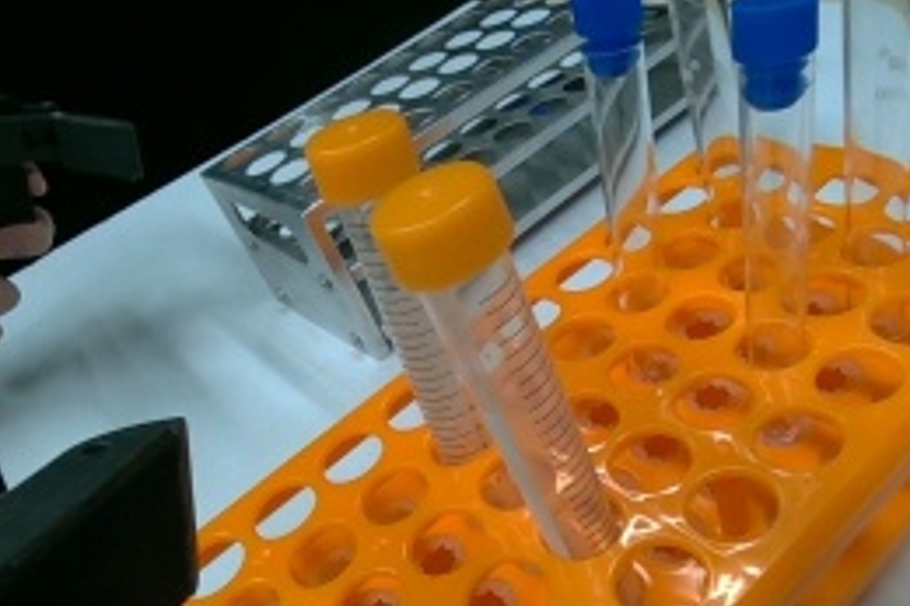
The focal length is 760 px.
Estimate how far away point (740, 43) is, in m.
0.144
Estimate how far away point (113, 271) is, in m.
0.484
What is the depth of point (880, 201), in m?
0.195
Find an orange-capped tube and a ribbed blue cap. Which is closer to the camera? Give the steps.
Orange-capped tube: pixel (439, 218), depth: about 11.0 cm
Ribbed blue cap: pixel (617, 12), depth: about 16.7 cm
Compare the depths: 11.0 < 16.7
Closer to the camera: orange-capped tube
